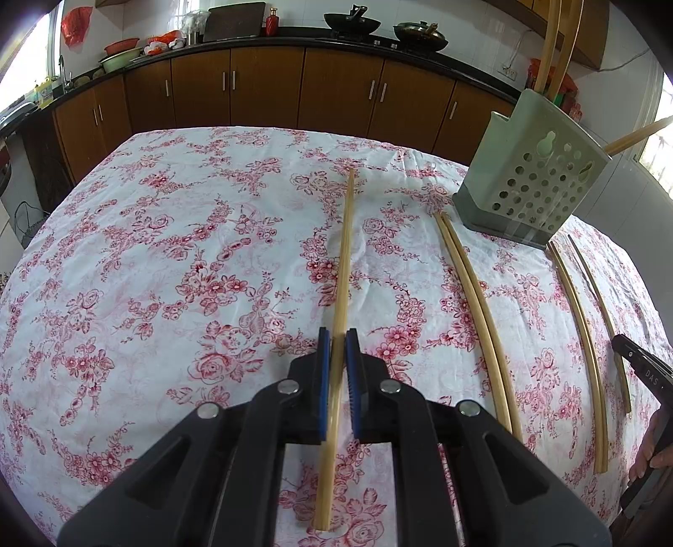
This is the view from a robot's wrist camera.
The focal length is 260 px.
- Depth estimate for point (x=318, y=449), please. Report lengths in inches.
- 4 in
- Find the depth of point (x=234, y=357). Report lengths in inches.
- 5 in
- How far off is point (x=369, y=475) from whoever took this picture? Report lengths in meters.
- 0.09 m
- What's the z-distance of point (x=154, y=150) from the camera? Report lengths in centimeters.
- 23 cm
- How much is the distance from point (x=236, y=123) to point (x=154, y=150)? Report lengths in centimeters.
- 118 cm
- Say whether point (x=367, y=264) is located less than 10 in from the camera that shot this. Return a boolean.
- true
